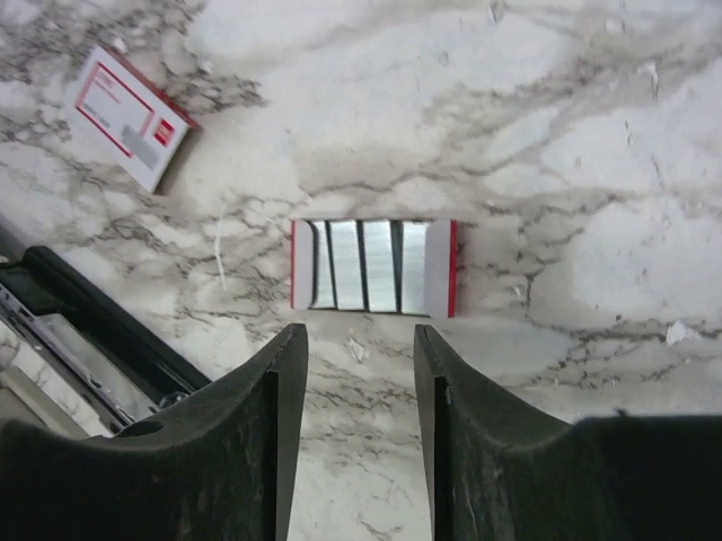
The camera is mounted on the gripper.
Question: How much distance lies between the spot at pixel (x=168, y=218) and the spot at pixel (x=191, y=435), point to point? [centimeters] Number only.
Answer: 19.8

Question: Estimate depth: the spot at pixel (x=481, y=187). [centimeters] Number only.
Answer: 18.7

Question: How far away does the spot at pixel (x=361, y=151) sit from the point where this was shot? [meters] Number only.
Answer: 0.204

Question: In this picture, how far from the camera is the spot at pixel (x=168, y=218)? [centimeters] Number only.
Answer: 24.6

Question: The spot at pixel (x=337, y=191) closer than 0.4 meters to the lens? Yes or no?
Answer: Yes

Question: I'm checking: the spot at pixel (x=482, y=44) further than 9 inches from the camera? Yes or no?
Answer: No

